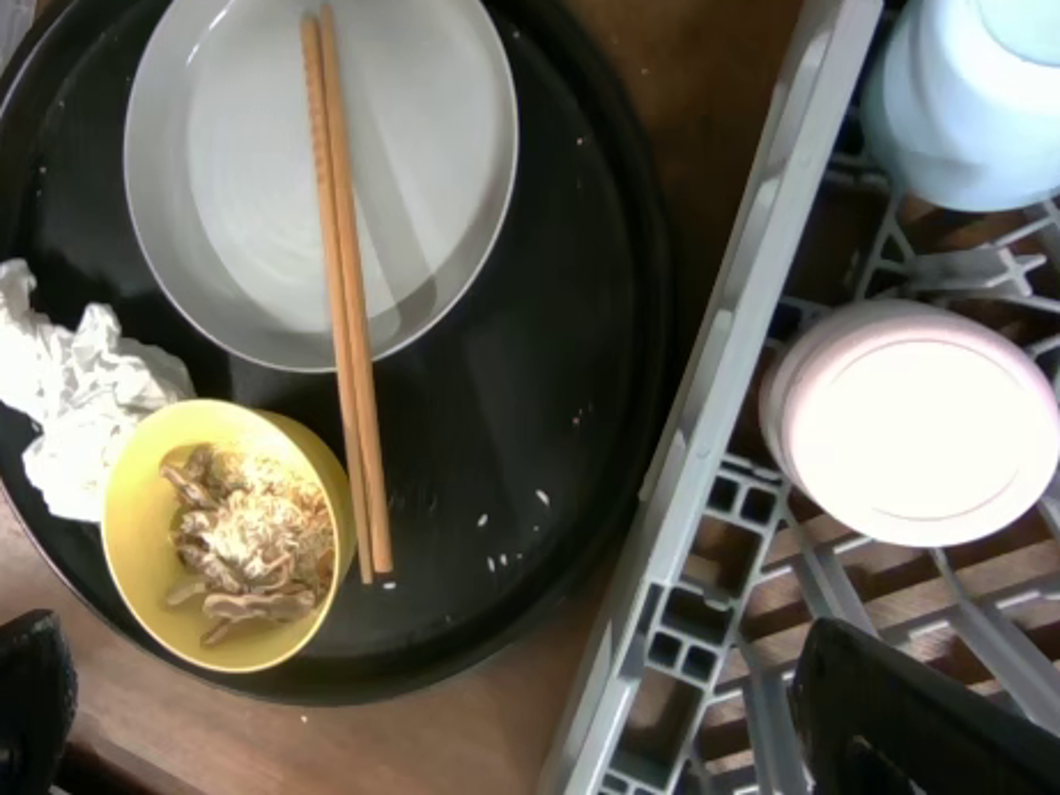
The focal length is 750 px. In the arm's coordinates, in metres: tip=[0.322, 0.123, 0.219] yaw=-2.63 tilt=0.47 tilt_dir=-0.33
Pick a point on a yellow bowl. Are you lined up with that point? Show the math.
Yellow bowl: pixel (191, 423)
Where the gripper would land: (600, 422)
Gap right in the image ≈ -0.176 m
Gap up in the image ≈ -0.005 m
Image right, in the arm's axes = (cos(yaw), sin(yaw)) = (cos(-2.63), sin(-2.63)) = (-0.872, -0.490)
Image up, in the arm's axes = (-sin(yaw), cos(yaw)) = (0.490, -0.872)
Move = gap right × image right + gap up × image up = -0.176 × (-0.872, -0.490) + (-0.005) × (0.490, -0.872) = (0.151, 0.091) m
New position = tip + move = (0.322, 0.123) + (0.151, 0.091) = (0.473, 0.214) m
Length of the move = √(0.151² + 0.091²) = 0.176 m
Lined up (within 0.02 m)? 0.176 ≥ 0.02, so no
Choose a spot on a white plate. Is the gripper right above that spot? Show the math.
White plate: pixel (217, 141)
Where the gripper would land: (600, 422)
Gap right in the image ≈ -0.178 m
Gap up in the image ≈ 0.125 m
Image right, in the arm's axes = (cos(yaw), sin(yaw)) = (cos(-2.63), sin(-2.63)) = (-0.872, -0.490)
Image up, in the arm's axes = (-sin(yaw), cos(yaw)) = (0.490, -0.872)
Move = gap right × image right + gap up × image up = -0.178 × (-0.872, -0.490) + 0.125 × (0.490, -0.872) = (0.216, -0.022) m
New position = tip + move = (0.322, 0.123) + (0.216, -0.022) = (0.538, 0.101) m
Length of the move = √(0.216² + (-0.022)²) = 0.217 m
Lined up (within 0.02 m)? 0.217 ≥ 0.02, so no
